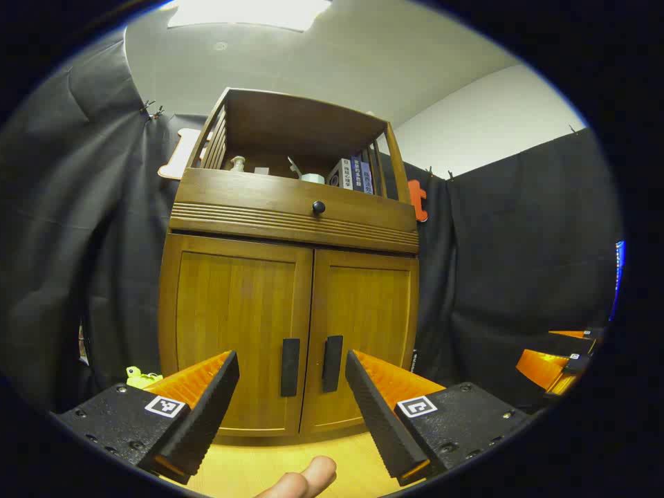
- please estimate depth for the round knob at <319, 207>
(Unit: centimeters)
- 40.1 cm.
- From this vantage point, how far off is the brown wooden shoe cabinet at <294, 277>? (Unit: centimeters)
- 37.1 cm.
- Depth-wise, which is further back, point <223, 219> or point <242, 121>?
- Point <242, 121>.
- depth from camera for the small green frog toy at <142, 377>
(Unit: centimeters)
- 29.9 cm.
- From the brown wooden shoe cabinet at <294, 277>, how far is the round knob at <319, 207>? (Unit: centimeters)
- 15.1 cm.
